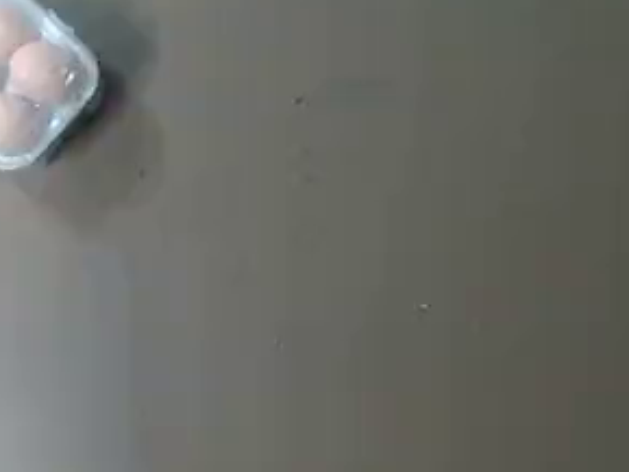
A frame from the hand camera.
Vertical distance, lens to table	60.7 cm
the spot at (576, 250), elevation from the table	0.0 cm
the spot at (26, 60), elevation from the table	5.4 cm
